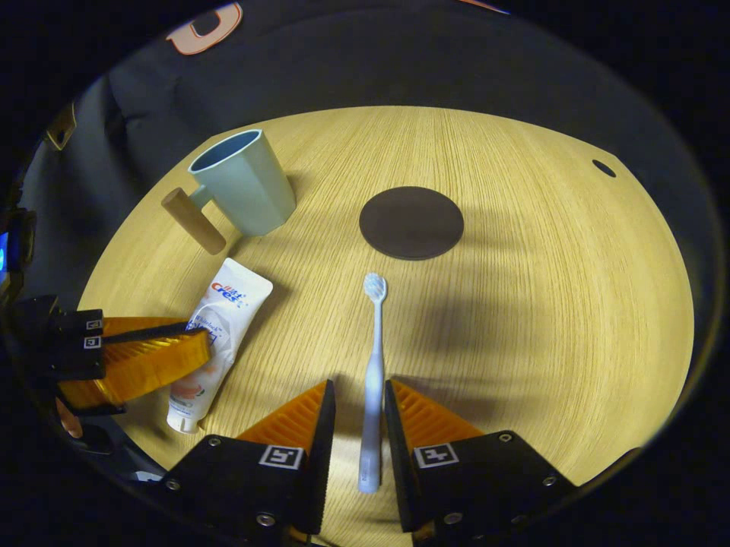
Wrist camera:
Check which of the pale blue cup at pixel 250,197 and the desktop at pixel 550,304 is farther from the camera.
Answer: The pale blue cup.
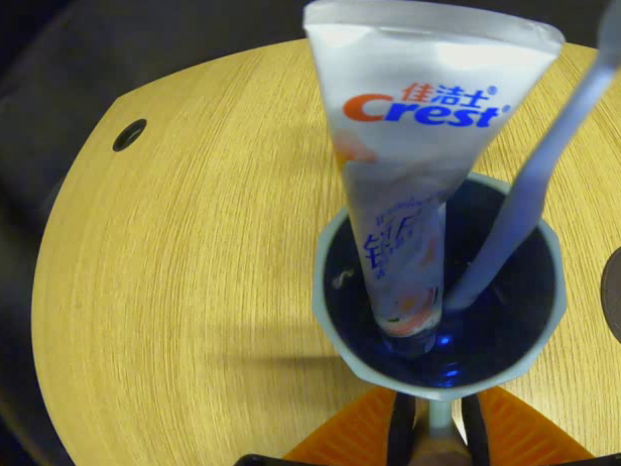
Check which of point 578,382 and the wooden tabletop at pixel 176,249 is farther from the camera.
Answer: The wooden tabletop at pixel 176,249.
